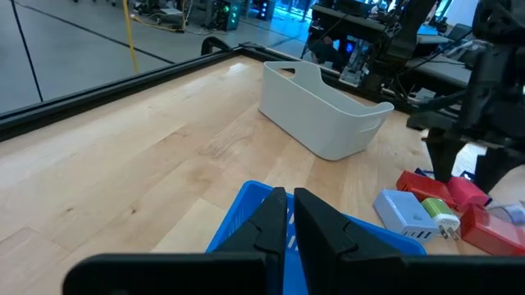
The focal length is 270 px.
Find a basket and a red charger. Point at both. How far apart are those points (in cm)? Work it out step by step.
Basket: pixel (334, 125), depth ≈ 37.1 cm
Red charger: pixel (467, 195), depth ≈ 34.1 cm
Offset in the image plane ≈ 19.1 cm
Depth offset = 37.1 - 34.1 = 3.0 cm
Straight-line distance = sqrt(offset in the image plane^2 + depth offset^2) = sqrt(19.1^2 + 3.0^2) = 19.3 cm
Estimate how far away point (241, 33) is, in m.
4.847
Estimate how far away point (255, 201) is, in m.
0.239
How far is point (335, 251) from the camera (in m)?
0.060
